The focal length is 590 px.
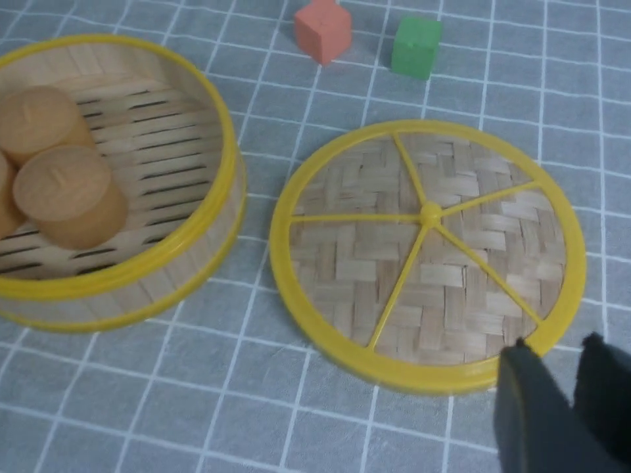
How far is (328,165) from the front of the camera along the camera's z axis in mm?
456

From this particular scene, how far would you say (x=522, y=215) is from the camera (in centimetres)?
42.8

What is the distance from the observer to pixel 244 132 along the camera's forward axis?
500 mm

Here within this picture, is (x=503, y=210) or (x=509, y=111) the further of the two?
(x=509, y=111)

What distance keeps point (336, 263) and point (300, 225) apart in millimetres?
41

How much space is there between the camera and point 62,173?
38.8 cm

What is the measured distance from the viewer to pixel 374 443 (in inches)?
14.77

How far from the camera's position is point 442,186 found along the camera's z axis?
436 millimetres

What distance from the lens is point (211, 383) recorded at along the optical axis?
0.397 m

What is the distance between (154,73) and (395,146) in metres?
0.200

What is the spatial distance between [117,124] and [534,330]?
343 millimetres

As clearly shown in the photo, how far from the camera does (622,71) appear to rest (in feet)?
1.722

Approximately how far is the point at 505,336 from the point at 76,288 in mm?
270

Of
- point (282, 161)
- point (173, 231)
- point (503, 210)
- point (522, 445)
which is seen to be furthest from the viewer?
point (282, 161)

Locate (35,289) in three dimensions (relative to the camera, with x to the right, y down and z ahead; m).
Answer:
(-0.164, 0.031, 0.351)

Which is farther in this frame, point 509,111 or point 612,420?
point 509,111

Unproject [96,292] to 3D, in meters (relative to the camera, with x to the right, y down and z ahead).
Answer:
(-0.134, 0.034, 0.364)

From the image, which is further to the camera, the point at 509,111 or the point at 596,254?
the point at 509,111

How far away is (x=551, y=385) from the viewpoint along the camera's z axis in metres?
0.103

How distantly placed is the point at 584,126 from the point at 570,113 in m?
0.017

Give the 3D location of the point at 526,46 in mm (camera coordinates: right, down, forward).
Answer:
(190, -171, 541)

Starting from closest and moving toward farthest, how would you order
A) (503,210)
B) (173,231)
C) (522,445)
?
(522,445), (173,231), (503,210)
